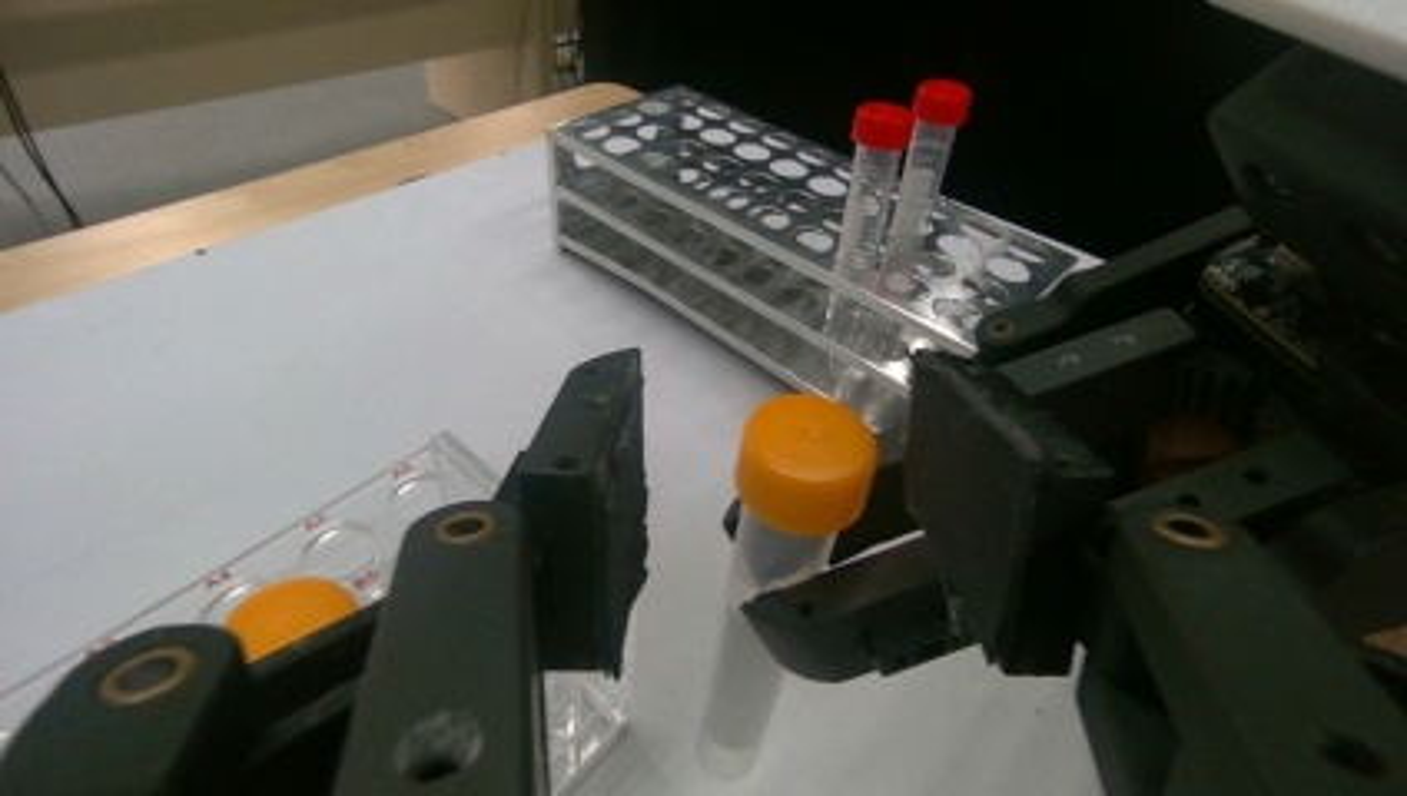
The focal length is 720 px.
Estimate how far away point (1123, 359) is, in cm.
13.3
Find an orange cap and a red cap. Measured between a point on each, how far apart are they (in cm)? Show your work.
Orange cap: pixel (808, 456), depth ≈ 10.6 cm
Red cap: pixel (881, 127), depth ≈ 25.6 cm
Offset across the image ≈ 11.5 cm
Depth offset = 25.6 - 10.6 = 15.0 cm
Distance = √(offset across the image² + depth offset²) = √(11.5² + 15.0²) = 18.9 cm
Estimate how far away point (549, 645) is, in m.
0.082
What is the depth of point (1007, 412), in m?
0.080
